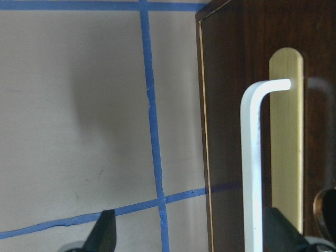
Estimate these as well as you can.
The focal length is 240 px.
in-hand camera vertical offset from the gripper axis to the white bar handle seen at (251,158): 0.036 meters up
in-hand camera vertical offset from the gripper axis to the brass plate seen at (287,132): 0.053 meters up
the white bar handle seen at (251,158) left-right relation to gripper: right
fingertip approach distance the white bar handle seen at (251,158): 0.006 meters
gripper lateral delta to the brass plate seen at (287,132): 0.069 meters to the right
